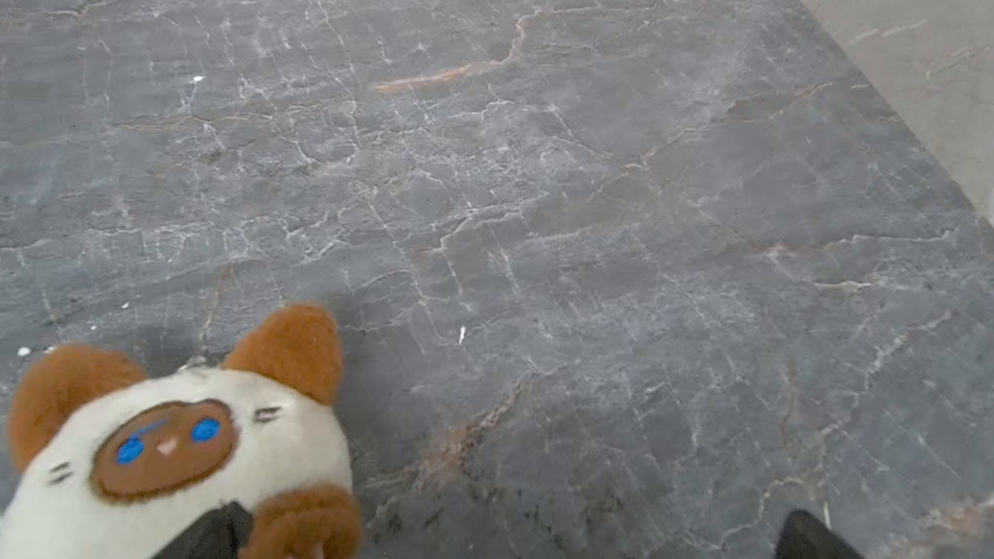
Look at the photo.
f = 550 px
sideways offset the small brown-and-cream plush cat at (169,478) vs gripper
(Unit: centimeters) left: 7.9
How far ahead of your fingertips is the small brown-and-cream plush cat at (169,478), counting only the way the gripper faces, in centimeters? 2.1
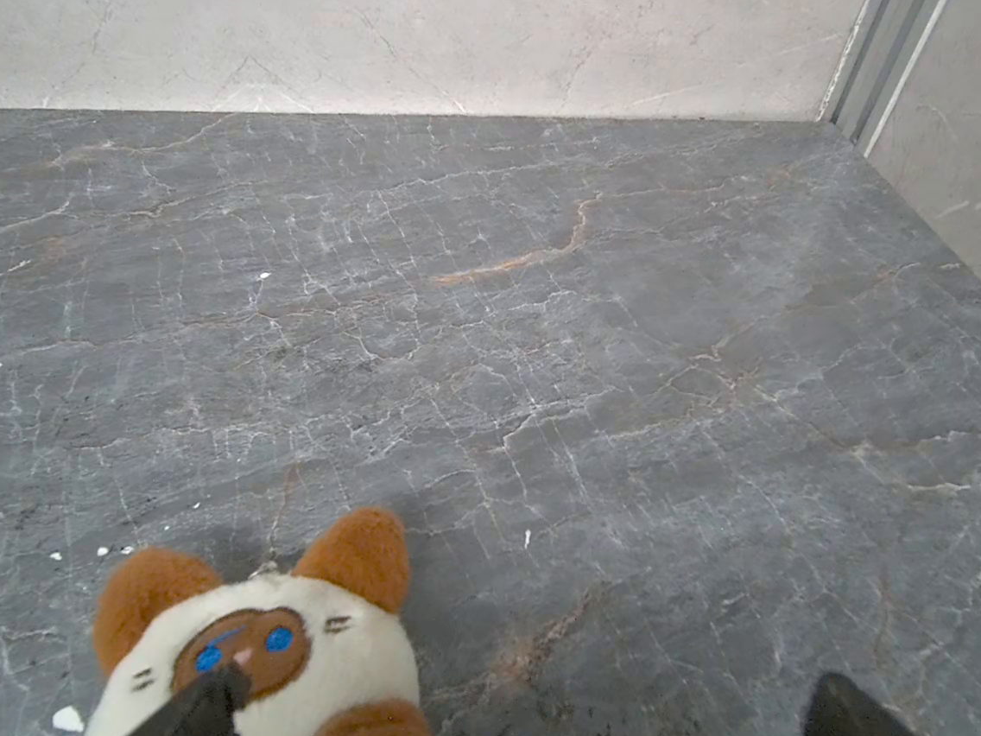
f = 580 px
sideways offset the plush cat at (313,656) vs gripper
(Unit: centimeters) left: 5.3
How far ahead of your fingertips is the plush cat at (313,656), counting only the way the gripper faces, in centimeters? 2.9
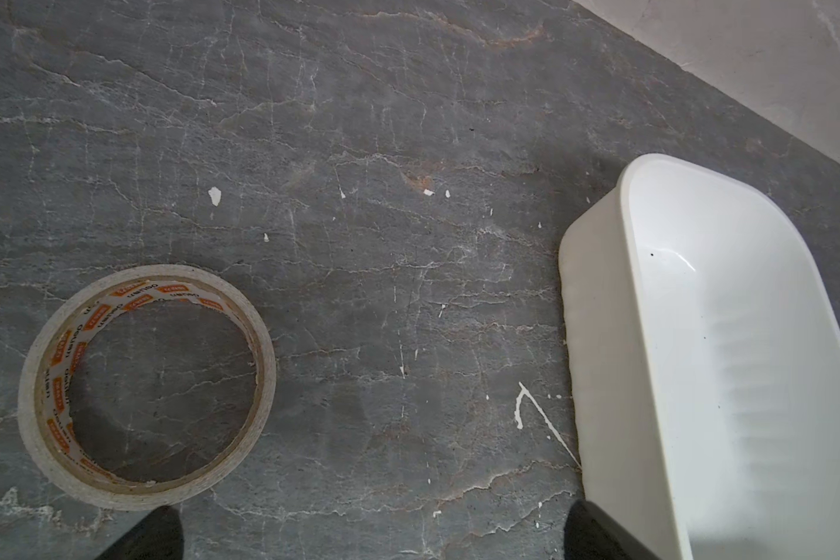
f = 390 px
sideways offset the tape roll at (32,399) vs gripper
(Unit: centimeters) left: 12.5
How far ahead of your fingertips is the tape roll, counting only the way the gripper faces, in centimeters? 5.3
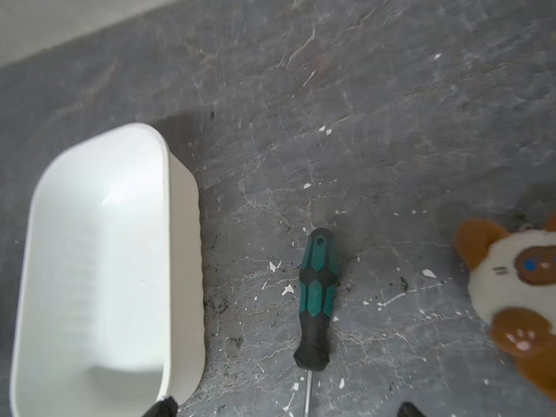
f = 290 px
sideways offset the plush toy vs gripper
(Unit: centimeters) right: 14.3
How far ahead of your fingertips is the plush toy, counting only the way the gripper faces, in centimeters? 7.8
